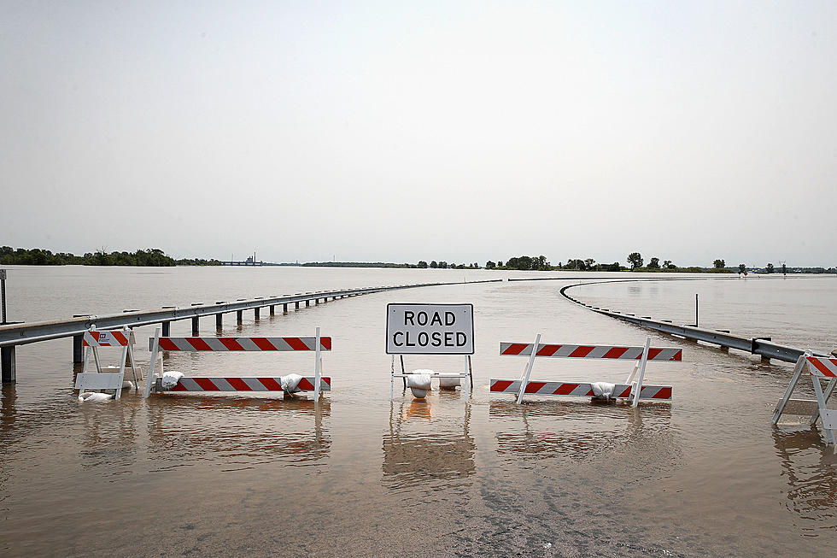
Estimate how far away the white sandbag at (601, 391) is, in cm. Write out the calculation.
Opposite edges: (590, 385), (615, 385)
Actual span ≈ 39.2 cm
Span in the image = 615 − 590 = 25 px
Focal length ≈ 670 px
Distance from the camera = focal length × actual span ÷ span in the image = 670 × 39.2 ÷ 25 = 1050.6 cm
